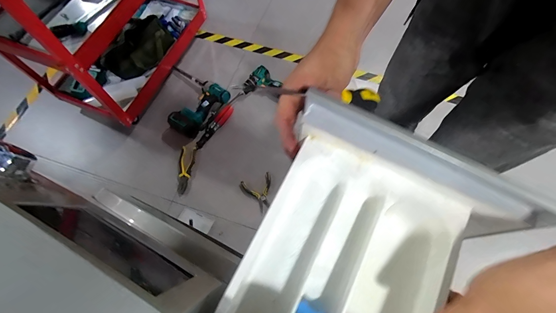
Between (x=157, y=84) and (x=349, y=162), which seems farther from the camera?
(x=157, y=84)

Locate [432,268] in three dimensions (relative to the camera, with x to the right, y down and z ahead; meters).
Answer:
(0.134, 0.097, 0.243)

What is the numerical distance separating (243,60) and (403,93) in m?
0.917

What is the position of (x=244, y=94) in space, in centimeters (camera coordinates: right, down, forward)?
(-15.0, -27.7, 124.5)

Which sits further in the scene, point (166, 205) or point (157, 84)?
point (157, 84)

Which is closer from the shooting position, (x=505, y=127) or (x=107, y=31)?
(x=505, y=127)

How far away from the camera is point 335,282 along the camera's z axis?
257 millimetres

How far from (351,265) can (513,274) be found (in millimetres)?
117

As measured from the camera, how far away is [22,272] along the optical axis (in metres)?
0.669

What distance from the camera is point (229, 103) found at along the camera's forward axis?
1223 millimetres

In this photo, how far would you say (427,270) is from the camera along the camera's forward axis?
0.247 metres

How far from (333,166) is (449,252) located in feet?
0.389

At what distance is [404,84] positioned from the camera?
0.591m

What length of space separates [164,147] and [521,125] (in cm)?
111.1

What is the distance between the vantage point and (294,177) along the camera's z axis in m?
0.257

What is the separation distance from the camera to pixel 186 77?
131.3 cm

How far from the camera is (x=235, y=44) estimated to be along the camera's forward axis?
1392 mm

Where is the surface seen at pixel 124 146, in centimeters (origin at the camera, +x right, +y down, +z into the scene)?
(-61.1, -4.0, 110.9)

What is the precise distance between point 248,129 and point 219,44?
51.6 cm

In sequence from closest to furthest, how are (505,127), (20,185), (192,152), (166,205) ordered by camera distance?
(20,185) → (505,127) → (166,205) → (192,152)

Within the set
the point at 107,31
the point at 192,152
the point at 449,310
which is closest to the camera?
the point at 449,310

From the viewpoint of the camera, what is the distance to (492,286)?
0.622 ft

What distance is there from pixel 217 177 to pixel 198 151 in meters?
0.137
